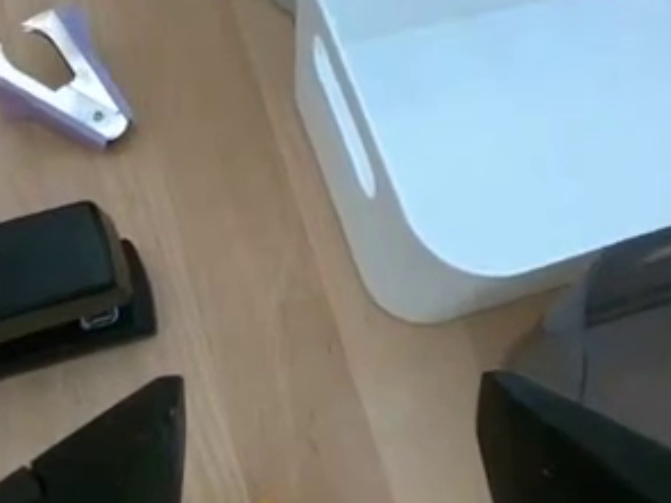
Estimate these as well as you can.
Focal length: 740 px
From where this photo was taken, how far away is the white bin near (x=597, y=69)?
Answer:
Its depth is about 33.1 cm.
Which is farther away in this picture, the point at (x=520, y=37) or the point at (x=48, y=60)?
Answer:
I'd go with the point at (x=520, y=37).
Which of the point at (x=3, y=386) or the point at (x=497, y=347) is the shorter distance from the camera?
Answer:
It looks like the point at (x=3, y=386) is nearer.
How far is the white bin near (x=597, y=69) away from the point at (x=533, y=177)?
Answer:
Approximately 6.4 cm.
